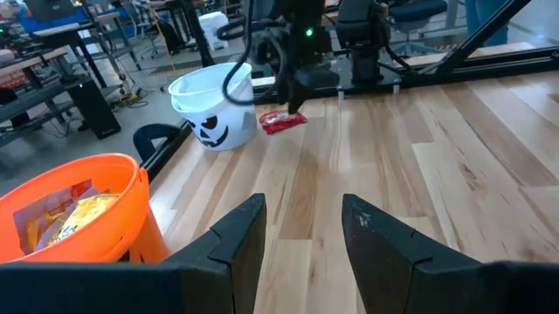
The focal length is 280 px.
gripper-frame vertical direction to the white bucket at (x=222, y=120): Down.
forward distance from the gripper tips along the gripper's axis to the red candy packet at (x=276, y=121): 0.432 meters.
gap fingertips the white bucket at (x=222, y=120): 0.376 meters.
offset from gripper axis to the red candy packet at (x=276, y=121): 0.021 meters to the left, 0.060 meters down.
